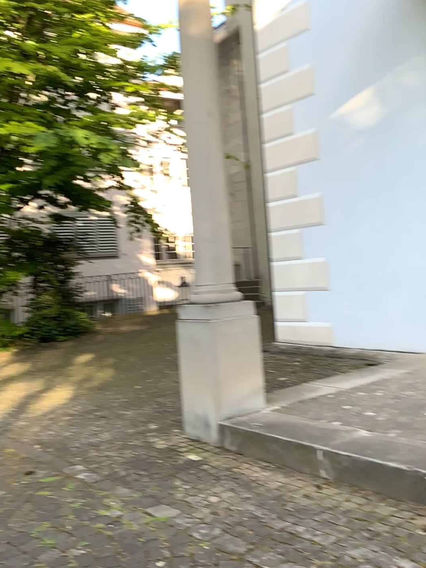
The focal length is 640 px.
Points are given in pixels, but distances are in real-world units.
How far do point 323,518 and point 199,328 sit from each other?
1649 mm

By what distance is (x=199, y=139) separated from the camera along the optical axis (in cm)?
442

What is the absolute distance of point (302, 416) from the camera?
13.5 ft

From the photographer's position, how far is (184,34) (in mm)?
4428

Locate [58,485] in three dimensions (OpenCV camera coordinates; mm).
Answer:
(-880, 1143, 3687)

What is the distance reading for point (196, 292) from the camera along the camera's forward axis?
4.41 meters

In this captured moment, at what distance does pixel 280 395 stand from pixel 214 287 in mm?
1010

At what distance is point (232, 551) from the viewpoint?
8.84ft

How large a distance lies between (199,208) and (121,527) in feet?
7.23

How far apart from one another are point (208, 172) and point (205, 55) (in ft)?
2.68

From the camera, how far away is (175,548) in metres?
2.77

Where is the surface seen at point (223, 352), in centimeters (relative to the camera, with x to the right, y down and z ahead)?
(7, 46, 431)

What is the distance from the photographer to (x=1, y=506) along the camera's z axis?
11.3ft

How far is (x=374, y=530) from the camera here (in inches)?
109

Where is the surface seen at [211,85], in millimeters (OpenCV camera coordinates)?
(-8, -1393, 4419)

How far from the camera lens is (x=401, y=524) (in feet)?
9.24

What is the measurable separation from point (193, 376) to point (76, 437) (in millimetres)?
1025

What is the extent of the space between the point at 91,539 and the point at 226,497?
0.72 m
